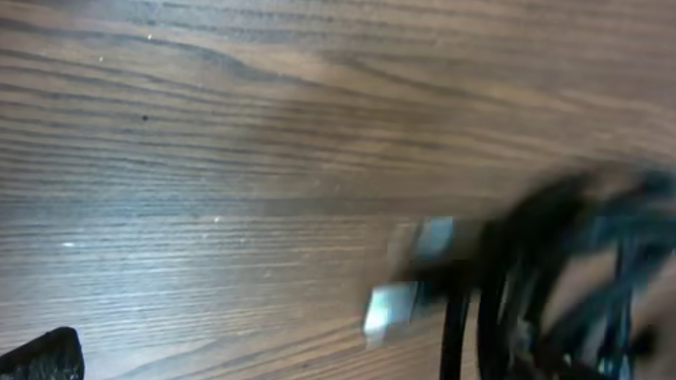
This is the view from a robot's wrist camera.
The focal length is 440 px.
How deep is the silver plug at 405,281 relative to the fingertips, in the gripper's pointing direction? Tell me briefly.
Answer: About 6.6 inches along the axis.
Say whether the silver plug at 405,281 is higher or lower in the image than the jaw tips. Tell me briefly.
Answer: The silver plug at 405,281 is higher in the image.
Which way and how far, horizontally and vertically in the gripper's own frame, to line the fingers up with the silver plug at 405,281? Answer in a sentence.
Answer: It's 2.7 inches right and 4.1 inches down.
